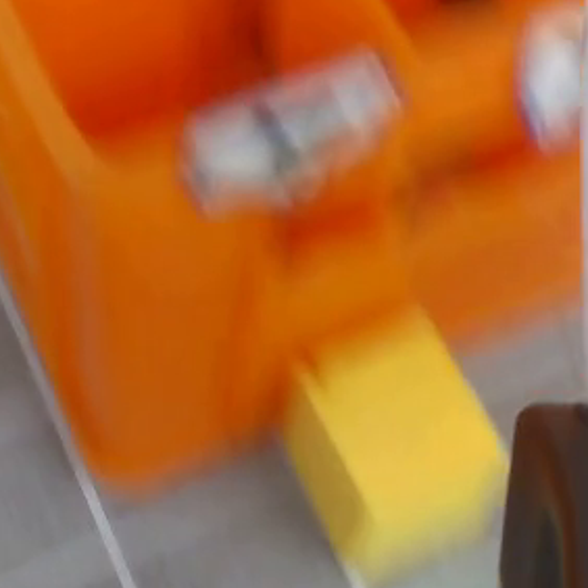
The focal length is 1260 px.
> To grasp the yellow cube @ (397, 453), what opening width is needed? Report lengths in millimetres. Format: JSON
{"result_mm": 47}
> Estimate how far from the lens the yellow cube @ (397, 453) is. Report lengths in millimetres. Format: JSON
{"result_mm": 279}
